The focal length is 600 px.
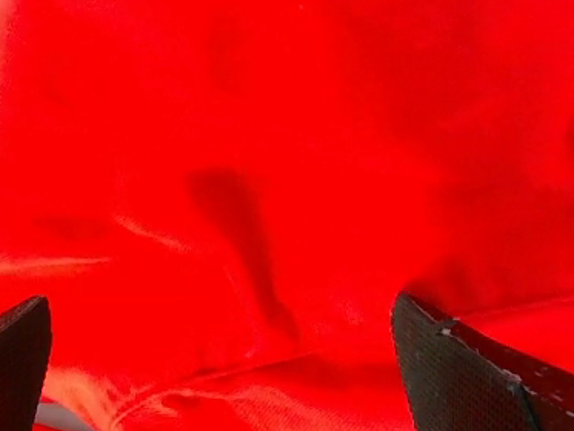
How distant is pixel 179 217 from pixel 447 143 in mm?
65

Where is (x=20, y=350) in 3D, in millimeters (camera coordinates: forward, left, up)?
(122, 56, -29)

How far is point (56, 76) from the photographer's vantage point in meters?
0.14

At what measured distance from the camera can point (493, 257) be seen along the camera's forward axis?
14.2 centimetres

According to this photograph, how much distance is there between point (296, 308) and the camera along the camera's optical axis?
0.15 m

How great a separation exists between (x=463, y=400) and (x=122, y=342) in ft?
0.32

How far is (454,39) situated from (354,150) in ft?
0.10

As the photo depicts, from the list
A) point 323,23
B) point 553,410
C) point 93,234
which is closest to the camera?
point 553,410

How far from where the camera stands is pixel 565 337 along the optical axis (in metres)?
0.14

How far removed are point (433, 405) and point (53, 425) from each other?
0.14 metres

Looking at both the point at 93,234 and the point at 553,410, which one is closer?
the point at 553,410

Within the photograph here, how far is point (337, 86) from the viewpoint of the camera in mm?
131

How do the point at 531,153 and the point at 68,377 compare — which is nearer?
the point at 531,153

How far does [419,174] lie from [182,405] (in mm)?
91

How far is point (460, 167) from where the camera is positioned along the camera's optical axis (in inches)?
5.21

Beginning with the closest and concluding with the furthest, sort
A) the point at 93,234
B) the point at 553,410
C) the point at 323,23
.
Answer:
1. the point at 553,410
2. the point at 323,23
3. the point at 93,234

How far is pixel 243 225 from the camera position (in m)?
0.15

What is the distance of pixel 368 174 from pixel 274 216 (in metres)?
0.03

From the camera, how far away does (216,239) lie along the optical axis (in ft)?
0.49

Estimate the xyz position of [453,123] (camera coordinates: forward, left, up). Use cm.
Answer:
(13.0, -3.4, 1.9)

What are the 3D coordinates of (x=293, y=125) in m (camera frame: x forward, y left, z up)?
(0.136, -0.001, 0.020)

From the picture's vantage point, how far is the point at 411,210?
0.453ft

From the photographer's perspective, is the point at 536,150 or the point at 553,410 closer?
the point at 553,410
